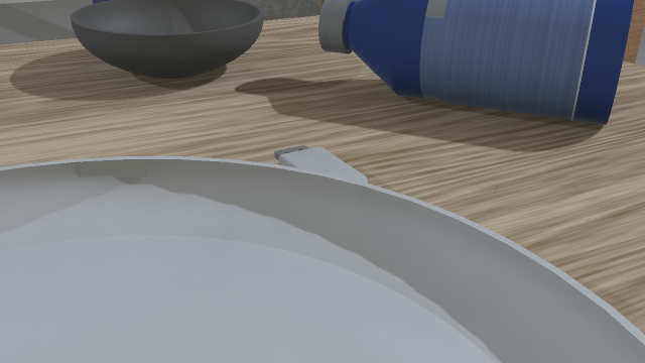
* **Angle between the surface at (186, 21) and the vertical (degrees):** 38 deg
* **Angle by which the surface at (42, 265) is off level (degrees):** 0 deg
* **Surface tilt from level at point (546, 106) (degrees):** 49 deg
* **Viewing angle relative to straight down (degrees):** 64 deg
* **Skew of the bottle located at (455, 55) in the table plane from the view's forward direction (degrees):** 69 deg
